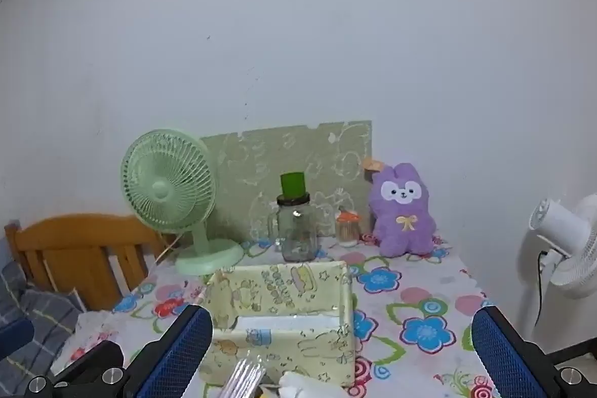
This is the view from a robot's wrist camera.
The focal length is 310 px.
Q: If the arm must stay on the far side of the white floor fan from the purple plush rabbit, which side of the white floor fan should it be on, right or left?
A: right
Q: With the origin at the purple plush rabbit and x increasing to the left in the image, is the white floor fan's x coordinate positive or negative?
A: negative
